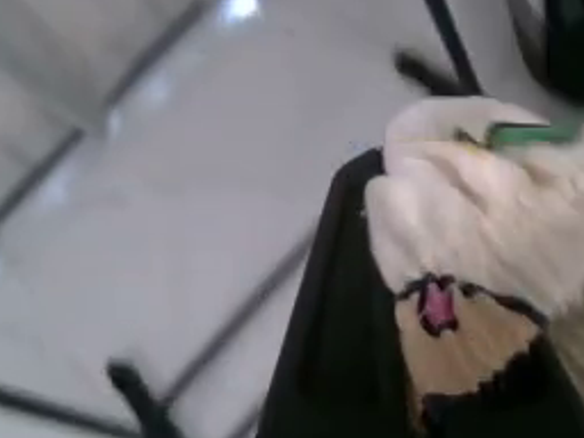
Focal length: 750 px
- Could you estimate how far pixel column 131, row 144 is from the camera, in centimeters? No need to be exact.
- Somewhere near 152 cm.
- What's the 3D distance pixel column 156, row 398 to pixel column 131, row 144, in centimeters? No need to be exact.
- 54 cm or so.
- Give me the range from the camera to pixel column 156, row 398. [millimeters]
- Around 1234 mm.
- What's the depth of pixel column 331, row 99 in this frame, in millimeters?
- It's about 1341 mm away.
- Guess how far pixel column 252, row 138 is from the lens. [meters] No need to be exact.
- I'd say 1.39 m.
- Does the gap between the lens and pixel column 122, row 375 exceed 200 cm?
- no
